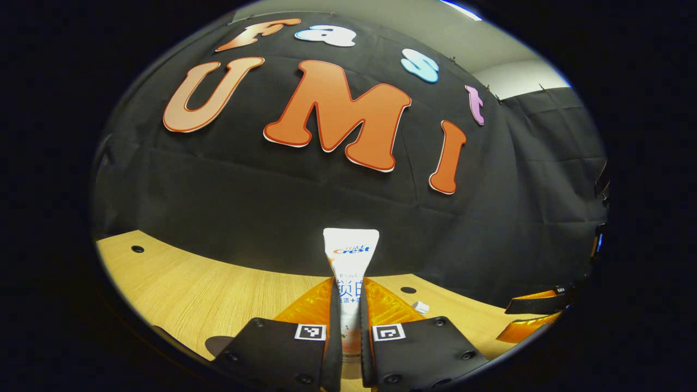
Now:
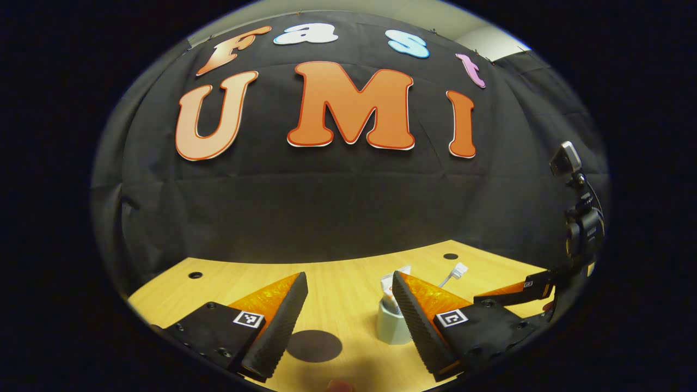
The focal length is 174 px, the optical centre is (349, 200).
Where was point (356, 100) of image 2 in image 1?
[347, 108]
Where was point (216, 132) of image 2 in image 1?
[201, 108]
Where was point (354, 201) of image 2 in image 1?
[314, 213]
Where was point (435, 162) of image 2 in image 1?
[411, 191]
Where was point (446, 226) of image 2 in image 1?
[409, 259]
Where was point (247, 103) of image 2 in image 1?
[241, 87]
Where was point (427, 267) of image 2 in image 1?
hidden
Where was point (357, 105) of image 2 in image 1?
[345, 114]
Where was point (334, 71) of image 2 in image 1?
[335, 75]
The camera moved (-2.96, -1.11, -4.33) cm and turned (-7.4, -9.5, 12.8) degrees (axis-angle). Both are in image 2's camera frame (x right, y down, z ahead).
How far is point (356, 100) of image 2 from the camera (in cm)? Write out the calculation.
Same point in image 1: (347, 108)
Lens distortion: too large to triangulate
Depth ≈ 42.7 cm
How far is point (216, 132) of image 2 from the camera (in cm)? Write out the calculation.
Same point in image 1: (201, 108)
Lens distortion: too large to triangulate
Depth ≈ 35.5 cm
